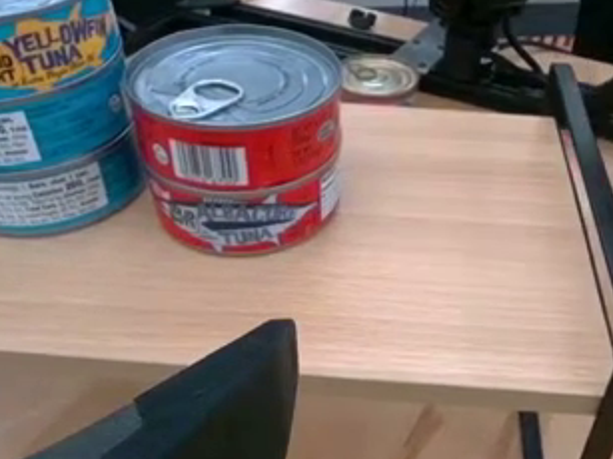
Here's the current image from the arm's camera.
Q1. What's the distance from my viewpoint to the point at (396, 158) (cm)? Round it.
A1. The point at (396, 158) sits 33 centimeters from the camera.

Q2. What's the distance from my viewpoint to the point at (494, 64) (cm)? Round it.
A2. The z-distance from the camera to the point at (494, 64) is 68 centimeters.

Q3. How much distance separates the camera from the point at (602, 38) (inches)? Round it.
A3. The z-distance from the camera to the point at (602, 38) is 36 inches.

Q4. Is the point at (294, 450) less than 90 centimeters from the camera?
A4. yep

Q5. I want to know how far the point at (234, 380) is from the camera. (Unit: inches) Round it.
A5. The point at (234, 380) appears at a camera distance of 3 inches.

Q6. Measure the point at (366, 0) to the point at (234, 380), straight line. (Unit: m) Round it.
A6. The real-world distance between the point at (366, 0) and the point at (234, 380) is approximately 3.56 meters.

